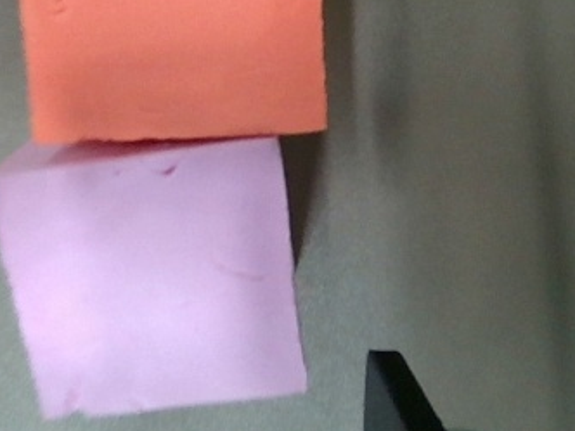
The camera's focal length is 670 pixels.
What's the distance to the lilac-pink block at (149,262) from the camera position (mm)?

139 mm

The lilac-pink block at (149,262) width (mm)?

59 mm

